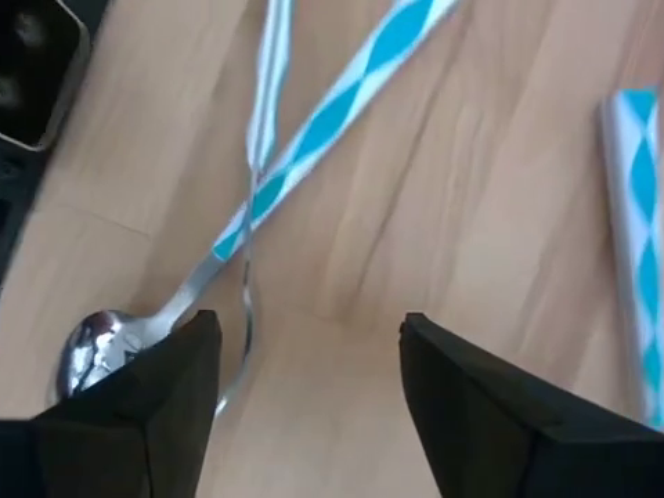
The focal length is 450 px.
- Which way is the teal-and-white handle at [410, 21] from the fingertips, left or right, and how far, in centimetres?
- right: 3.2 centimetres
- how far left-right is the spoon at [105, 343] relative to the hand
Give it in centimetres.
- left: 6.0 centimetres
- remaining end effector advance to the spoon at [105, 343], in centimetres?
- approx. 2.1 centimetres
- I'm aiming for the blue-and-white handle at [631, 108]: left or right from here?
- right
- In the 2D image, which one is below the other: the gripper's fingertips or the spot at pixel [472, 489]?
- the spot at pixel [472, 489]
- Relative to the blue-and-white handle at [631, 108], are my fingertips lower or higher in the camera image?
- lower
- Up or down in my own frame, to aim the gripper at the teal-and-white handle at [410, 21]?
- up
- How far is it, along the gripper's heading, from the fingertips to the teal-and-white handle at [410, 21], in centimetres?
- approx. 5.4 centimetres
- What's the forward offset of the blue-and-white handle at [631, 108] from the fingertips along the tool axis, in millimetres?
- approx. 40 millimetres
